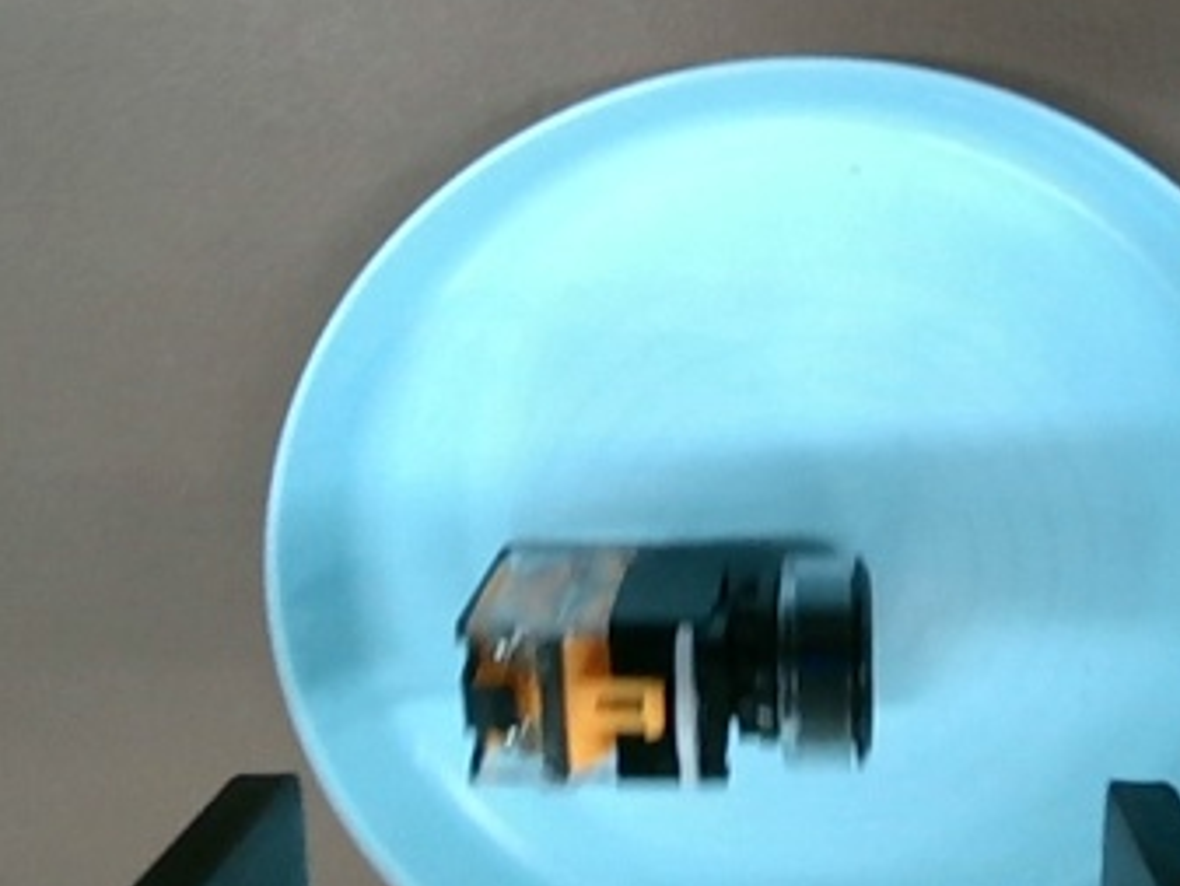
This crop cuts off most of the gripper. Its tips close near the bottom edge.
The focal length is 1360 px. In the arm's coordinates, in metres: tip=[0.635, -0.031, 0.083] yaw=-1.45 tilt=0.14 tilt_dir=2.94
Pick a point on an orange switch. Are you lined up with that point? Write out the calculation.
Orange switch: at (667, 674)
Where the gripper would land: (736, 668)
Error right in the picture ≈ -0.010 m
Error up in the picture ≈ -0.001 m
Picture right, in the arm's axes = (cos(yaw), sin(yaw)) = (cos(-1.45), sin(-1.45)) = (0.121, -0.993)
Picture up, in the arm's axes = (-sin(yaw), cos(yaw)) = (0.993, 0.121)
Move = error right · picture right + error up · picture up = -0.010 · (0.121, -0.993) + (-0.001) · (0.993, 0.121) = (-0.002, 0.010) m
Goal = tip + move = (0.635, -0.031) + (-0.002, 0.010) = (0.633, -0.021) m
Distance to move = √((-0.002)² + 0.010²) = 0.010 m
Lined up (within 0.02 m)? 0.010 < 0.02, so yes
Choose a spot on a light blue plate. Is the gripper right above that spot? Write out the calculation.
Light blue plate: at (814, 169)
Where the gripper would land: (736, 668)
Error right in the picture ≈ 0.013 m
Error up in the picture ≈ 0.075 m
Picture right, in the arm's axes = (cos(yaw), sin(yaw)) = (cos(-1.45), sin(-1.45)) = (0.121, -0.993)
Picture up, in the arm's axes = (-sin(yaw), cos(yaw)) = (0.993, 0.121)
Move = error right · picture right + error up · picture up = 0.013 · (0.121, -0.993) + 0.075 · (0.993, 0.121) = (0.076, -0.004) m
Goal = tip + move = (0.635, -0.031) + (0.076, -0.004) = (0.711, -0.035) m
Distance to move = √(0.076² + (-0.004)²) = 0.076 m
Lined up (within 0.02 m)? 0.076 ≥ 0.02, so no
